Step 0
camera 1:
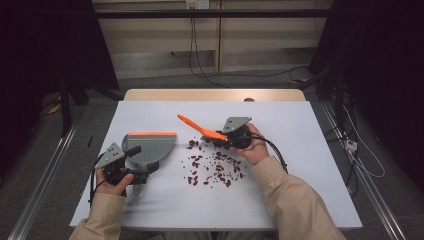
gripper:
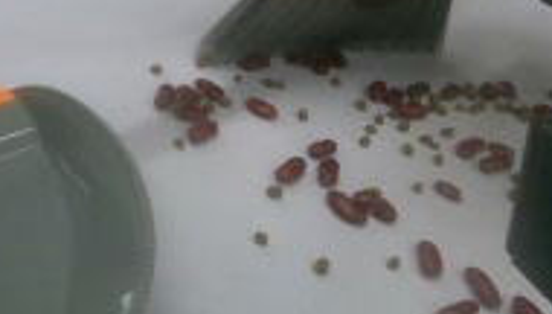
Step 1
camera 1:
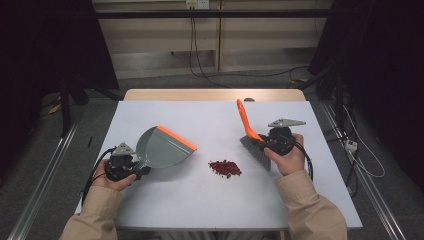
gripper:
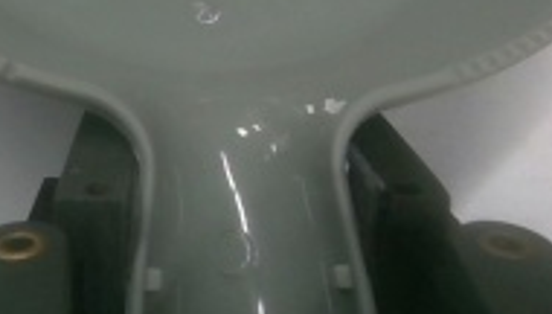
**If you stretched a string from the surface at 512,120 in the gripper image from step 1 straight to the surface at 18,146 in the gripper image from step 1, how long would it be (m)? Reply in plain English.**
My estimate is 0.118 meters.

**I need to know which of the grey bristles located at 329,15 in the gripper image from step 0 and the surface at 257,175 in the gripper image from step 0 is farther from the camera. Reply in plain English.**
The farther one is the grey bristles located at 329,15 in the gripper image from step 0.

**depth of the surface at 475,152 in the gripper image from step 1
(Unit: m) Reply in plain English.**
Close to 0.159 meters.

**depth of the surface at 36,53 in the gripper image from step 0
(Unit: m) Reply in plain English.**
It's about 0.280 meters away.

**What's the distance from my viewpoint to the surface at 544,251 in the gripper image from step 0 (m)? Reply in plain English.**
Looks like 0.093 meters.

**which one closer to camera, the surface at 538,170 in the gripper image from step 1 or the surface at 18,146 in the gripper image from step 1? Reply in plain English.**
I'd say the surface at 18,146 in the gripper image from step 1.

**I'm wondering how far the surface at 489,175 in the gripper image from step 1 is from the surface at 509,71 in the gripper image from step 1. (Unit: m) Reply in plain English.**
My estimate is 0.030 meters.

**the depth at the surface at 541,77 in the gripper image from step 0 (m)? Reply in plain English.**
Depth: 0.376 meters.

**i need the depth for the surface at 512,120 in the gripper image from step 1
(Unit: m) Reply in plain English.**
The surface at 512,120 in the gripper image from step 1 sits about 0.165 meters away.

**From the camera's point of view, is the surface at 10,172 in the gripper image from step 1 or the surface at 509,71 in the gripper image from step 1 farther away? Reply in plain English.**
The surface at 509,71 in the gripper image from step 1 sits farther back.

